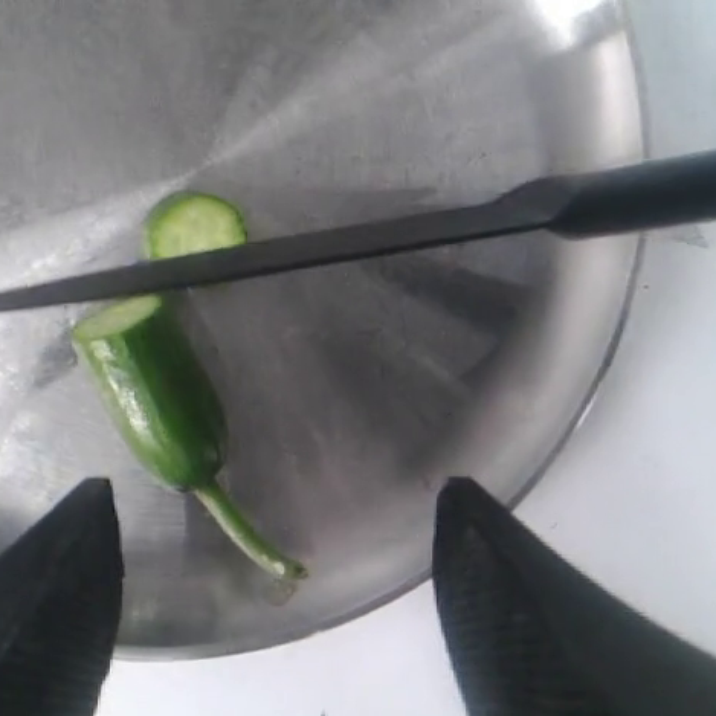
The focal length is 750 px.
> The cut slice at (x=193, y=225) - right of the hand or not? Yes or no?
No.
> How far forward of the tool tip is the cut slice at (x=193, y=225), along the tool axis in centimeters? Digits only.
9.4
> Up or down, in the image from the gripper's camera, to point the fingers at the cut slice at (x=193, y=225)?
up
